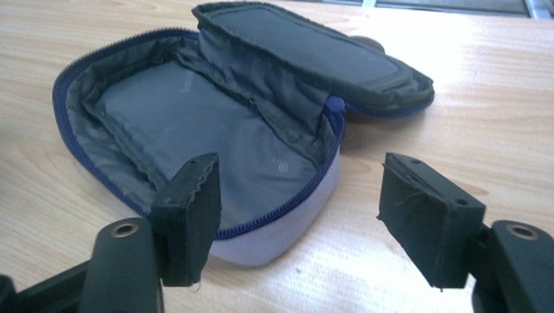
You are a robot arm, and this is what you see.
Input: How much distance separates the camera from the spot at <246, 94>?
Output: ~23.0 centimetres
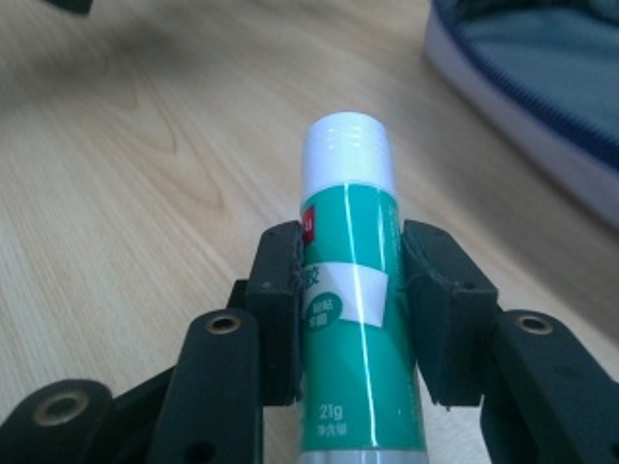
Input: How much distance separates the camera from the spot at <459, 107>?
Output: ~18.6 centimetres
